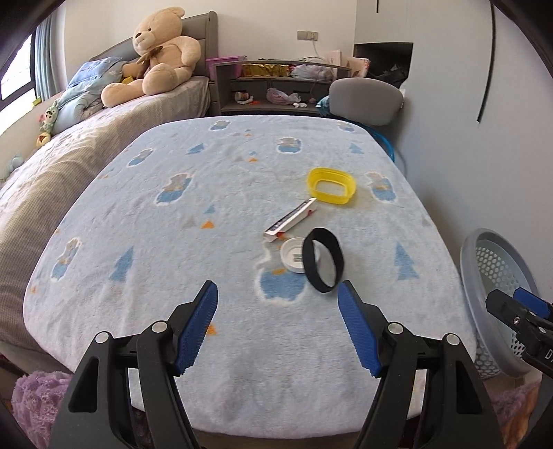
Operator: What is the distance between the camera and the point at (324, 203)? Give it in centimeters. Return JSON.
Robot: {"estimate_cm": 29.0}
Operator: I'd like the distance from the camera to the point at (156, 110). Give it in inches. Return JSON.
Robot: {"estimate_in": 28.4}
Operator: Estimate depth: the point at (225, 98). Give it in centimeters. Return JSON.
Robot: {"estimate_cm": 115.2}
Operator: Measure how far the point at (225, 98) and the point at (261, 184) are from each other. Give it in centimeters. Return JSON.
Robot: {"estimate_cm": 120.8}
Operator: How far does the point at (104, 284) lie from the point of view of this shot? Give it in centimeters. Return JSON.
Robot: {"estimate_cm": 18.9}
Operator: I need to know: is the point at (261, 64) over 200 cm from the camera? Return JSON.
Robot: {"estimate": false}
